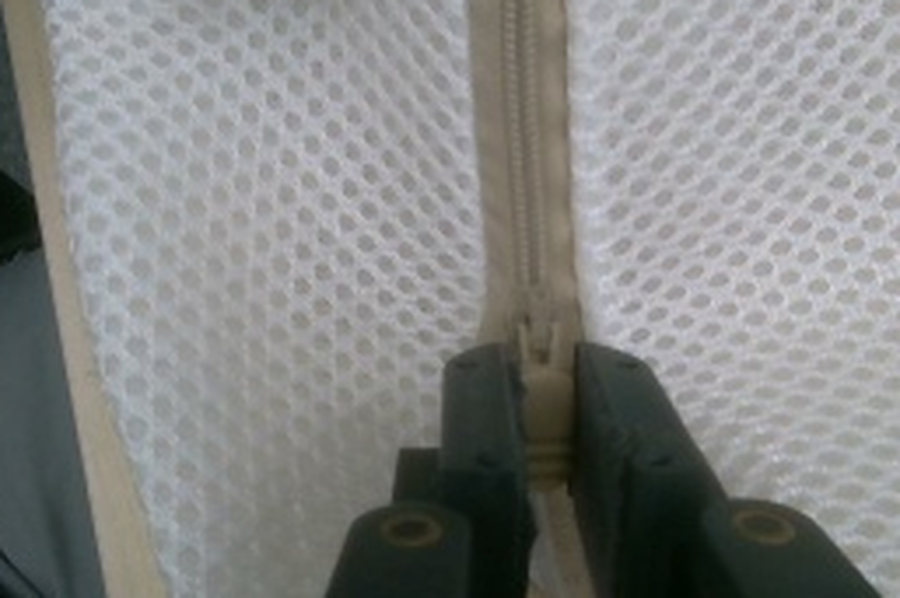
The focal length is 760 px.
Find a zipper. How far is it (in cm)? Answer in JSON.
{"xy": [516, 8], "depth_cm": 10.2}
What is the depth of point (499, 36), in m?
0.105
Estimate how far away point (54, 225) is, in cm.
10.7
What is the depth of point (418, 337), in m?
0.103
